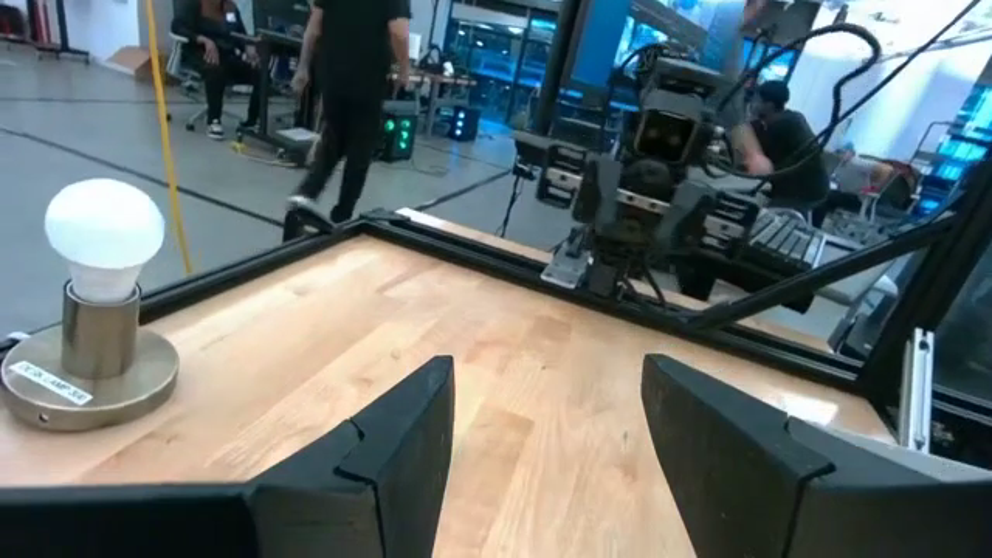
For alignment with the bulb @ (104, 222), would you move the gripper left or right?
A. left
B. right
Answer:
A
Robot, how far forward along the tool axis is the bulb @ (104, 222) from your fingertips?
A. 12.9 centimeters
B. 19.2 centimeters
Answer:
B
